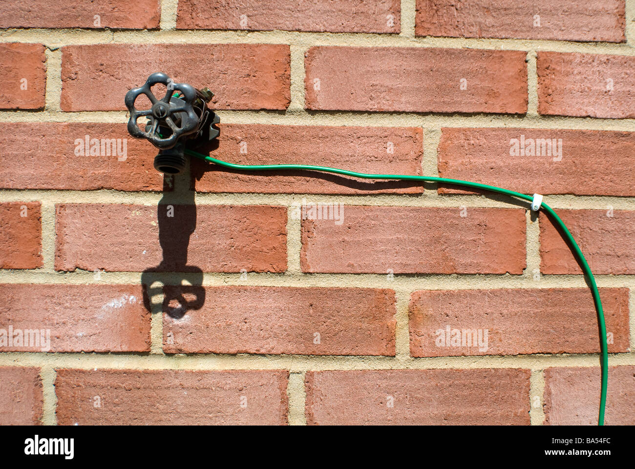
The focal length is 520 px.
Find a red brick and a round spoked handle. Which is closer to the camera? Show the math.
Red brick: at (177, 238), depth ~ 46.6 cm
Round spoked handle: at (163, 110), depth ~ 41.4 cm
Comparison: 41.4 < 46.6
Closer to the camera: round spoked handle
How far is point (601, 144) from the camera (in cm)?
47.9
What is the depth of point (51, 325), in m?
0.464
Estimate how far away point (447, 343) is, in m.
0.468
